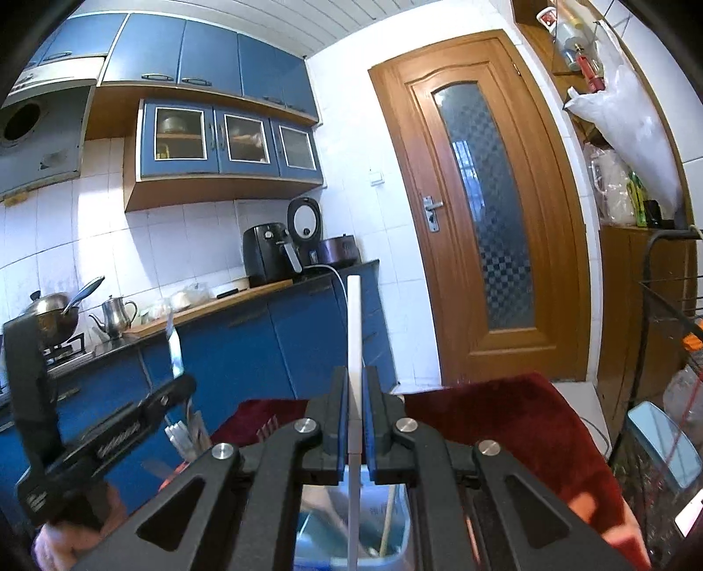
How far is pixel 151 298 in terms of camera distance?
941mm

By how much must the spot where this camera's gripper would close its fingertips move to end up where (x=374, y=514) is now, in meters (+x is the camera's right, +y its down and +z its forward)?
(0.016, 0.127, 0.034)

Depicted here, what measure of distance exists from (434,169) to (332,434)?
1363 mm

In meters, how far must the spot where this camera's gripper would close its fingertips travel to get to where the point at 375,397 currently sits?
0.033

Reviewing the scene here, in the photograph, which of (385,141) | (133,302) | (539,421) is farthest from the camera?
(385,141)

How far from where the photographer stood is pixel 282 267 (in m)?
1.180

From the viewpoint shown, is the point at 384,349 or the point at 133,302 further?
the point at 384,349

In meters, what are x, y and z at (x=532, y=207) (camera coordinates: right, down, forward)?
(0.829, -0.448, 0.977)

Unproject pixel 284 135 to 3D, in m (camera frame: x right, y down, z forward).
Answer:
(-0.375, -0.948, 1.256)

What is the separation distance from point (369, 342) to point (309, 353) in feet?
1.474

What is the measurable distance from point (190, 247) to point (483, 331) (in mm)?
1519

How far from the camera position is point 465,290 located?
49.57 inches

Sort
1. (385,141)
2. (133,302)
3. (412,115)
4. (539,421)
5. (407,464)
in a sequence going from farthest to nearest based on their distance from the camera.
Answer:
(385,141) → (412,115) → (133,302) → (539,421) → (407,464)

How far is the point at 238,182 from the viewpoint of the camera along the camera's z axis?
109.1 centimetres

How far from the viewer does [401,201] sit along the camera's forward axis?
1328 millimetres

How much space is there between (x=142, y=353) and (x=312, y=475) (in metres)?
0.702

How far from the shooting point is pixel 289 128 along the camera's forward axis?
1.290 metres

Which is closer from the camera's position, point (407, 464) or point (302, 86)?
point (407, 464)

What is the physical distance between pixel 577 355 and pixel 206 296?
1.761 metres

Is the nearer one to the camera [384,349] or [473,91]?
[473,91]

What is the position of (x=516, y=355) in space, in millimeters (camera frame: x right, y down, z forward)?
(844, 262, 1185)

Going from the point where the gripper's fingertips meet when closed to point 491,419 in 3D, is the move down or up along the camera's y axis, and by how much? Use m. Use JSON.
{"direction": "down", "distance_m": 0.117}

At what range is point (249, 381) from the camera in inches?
31.33

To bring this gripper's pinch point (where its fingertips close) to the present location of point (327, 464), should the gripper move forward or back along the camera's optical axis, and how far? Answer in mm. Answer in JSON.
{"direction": "back", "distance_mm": 61}

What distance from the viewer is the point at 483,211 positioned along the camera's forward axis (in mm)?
1112

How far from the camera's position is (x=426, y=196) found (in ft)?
4.033

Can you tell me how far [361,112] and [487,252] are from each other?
105.4cm
